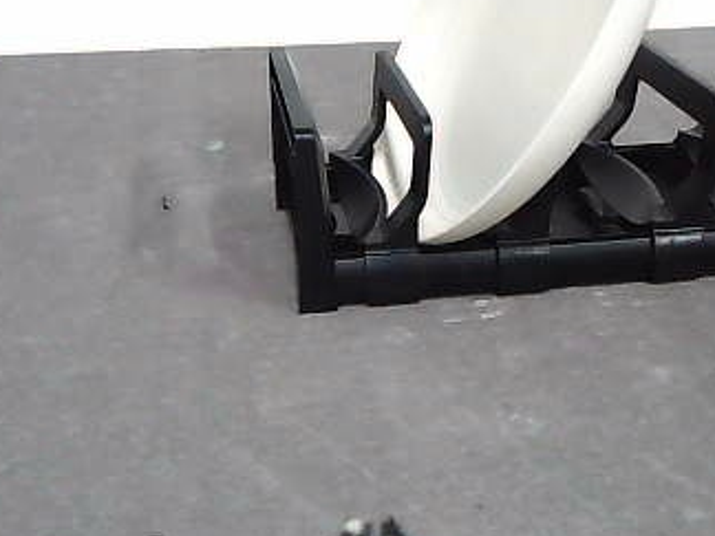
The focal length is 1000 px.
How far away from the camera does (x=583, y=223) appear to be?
1.512ft

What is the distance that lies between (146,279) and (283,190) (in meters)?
0.095

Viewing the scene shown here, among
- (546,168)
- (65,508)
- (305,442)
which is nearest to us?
(65,508)

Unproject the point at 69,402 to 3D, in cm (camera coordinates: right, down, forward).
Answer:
(-10.4, 4.9, 36.3)

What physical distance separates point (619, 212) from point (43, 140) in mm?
332

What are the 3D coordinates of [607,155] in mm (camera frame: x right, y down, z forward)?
(124, -55, 501)

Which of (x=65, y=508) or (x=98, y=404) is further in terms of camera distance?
(x=98, y=404)

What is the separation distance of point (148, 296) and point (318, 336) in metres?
0.081

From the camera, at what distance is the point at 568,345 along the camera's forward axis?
39.5 cm

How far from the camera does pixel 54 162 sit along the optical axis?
1.839 feet

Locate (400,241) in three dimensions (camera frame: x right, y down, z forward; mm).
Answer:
(18, -11, 428)

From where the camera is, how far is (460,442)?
1.119ft

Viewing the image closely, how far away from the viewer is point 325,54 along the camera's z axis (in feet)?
2.423

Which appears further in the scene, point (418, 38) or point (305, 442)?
point (418, 38)

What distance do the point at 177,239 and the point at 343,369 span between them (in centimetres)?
13.6

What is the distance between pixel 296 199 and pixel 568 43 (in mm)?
129

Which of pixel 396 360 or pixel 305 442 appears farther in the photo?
pixel 396 360

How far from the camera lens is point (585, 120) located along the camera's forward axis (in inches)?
14.29

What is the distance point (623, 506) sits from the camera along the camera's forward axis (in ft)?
1.021

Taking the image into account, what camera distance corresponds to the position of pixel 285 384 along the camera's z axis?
0.373 meters

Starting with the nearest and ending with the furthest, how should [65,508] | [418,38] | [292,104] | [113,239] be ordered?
[65,508] → [292,104] → [113,239] → [418,38]

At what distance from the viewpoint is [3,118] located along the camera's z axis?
620mm

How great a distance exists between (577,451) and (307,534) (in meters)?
0.099
